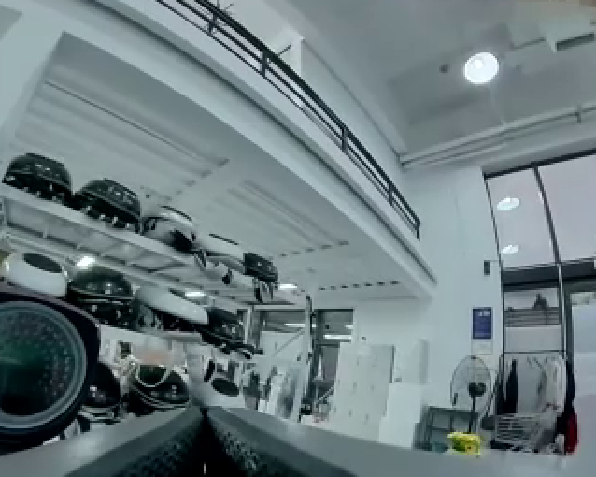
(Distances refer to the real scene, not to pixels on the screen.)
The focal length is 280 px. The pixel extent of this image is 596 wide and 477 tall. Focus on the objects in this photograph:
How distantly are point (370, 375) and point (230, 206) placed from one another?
334.6 cm

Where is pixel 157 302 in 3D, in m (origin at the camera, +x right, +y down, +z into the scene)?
(-0.631, 0.291, 1.159)

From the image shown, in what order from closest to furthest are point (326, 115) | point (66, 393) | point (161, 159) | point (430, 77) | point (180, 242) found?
point (66, 393) → point (180, 242) → point (161, 159) → point (326, 115) → point (430, 77)

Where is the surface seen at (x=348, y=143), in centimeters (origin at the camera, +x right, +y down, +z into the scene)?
(60.4, -108.8, 334.8)

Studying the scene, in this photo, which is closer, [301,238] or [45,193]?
[45,193]

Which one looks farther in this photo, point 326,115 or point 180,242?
point 326,115

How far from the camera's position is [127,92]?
125.5 centimetres

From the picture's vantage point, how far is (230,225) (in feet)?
11.16

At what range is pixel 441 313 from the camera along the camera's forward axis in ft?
14.41

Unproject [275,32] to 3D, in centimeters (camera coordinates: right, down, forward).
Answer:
(-13.2, -276.2, 348.6)

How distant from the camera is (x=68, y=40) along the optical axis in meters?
0.89

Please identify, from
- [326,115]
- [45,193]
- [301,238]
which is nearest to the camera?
[45,193]

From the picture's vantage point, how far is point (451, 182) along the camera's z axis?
5065mm

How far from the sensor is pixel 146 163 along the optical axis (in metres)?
2.26

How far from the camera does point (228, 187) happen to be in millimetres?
2310

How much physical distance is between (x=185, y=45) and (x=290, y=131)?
90.3 centimetres

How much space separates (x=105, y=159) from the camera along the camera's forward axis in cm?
214.6

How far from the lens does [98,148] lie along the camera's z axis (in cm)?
200.3

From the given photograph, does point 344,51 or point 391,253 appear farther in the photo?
point 344,51

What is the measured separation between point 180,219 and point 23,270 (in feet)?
2.48

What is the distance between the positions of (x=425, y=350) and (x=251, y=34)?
180.86 inches

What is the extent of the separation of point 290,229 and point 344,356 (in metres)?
2.60

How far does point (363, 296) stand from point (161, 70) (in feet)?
16.05
